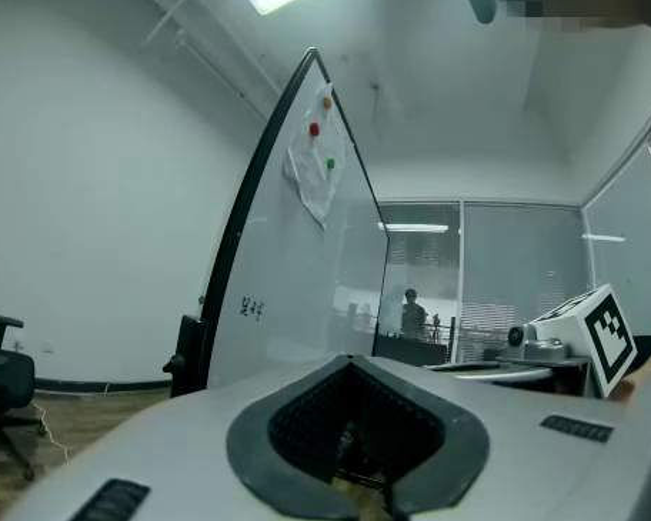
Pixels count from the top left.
1. Checking: how far is the spot at (431, 184) from the spot at (357, 224)?
1) 1.5 feet
2) 3.0 feet
3) 0.8 feet
4) 5.7 feet
4
2. Work out which of the spot at (357, 224) and the spot at (438, 194) is closer to the camera.
1) the spot at (438, 194)
2) the spot at (357, 224)
2
3. Compute the depth of the spot at (247, 137) in camera coordinates.
1) 15.2 feet
2) 8.2 feet
2
4. Find the depth of the spot at (423, 274).
1) 12.0 feet
2) 6.1 feet
2
5. How far off is the spot at (354, 107) from whoever took this picture?
1) 15.0 feet
2) 7.8 feet
2
6. Report the depth value at the spot at (289, 120).
1) 0.5 feet
2) 0.1 feet
3) 1.1 feet
4) 0.3 feet
3
7. Quick one: depth of the spot at (431, 184)?
1) 6.6 feet
2) 3.3 feet
1
